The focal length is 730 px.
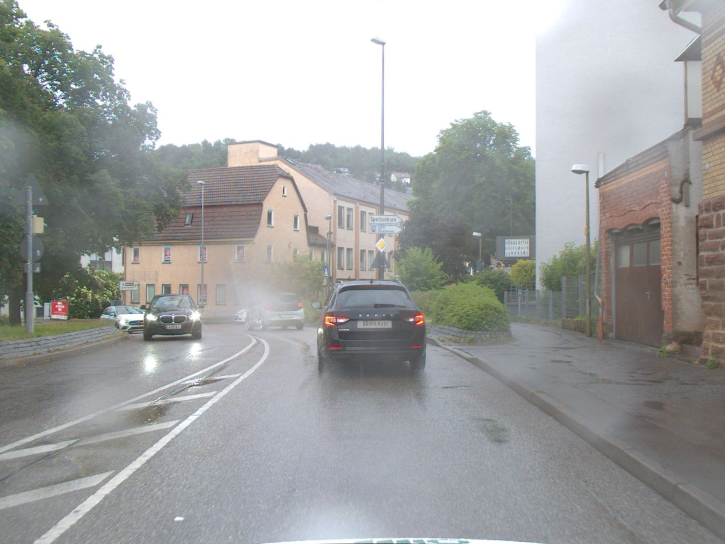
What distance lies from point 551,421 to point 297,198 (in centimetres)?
5539

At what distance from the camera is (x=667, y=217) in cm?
1340

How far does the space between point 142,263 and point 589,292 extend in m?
49.9

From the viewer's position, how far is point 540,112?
2918 centimetres

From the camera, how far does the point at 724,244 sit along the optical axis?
11.1 meters

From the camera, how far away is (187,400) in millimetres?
9214

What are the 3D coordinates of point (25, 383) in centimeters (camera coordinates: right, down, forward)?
(-510, 161, 1117)

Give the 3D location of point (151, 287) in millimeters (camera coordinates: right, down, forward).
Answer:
(-17952, 1253, 62522)

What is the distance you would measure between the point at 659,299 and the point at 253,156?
61.3 m

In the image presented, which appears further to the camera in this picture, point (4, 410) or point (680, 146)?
point (680, 146)

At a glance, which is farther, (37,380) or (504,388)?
(37,380)

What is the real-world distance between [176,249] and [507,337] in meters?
46.6

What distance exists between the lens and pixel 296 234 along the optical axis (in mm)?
62019

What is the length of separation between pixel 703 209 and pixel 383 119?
18311 millimetres

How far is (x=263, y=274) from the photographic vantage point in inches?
2267

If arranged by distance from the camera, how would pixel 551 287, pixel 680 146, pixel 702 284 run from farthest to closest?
pixel 551 287
pixel 680 146
pixel 702 284

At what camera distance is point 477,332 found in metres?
17.4

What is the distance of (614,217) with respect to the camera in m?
16.3

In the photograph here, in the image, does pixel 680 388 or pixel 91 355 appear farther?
pixel 91 355

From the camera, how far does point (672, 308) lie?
44.3 ft

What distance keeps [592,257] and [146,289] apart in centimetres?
4738

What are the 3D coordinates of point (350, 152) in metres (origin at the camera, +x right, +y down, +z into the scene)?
(-0.49, -4.47, 28.69)

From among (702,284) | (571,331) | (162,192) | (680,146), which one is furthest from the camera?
(162,192)
